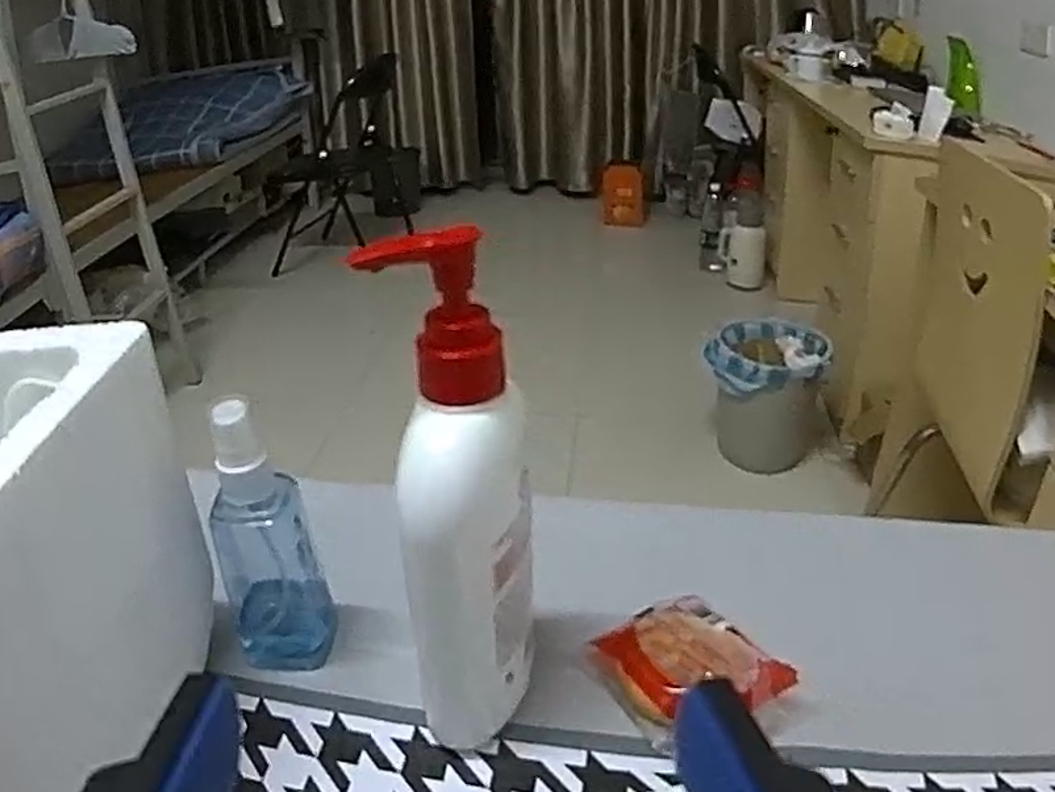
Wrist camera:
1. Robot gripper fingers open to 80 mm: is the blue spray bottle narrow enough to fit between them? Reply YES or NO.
YES
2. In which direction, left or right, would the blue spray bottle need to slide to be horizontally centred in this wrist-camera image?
Right
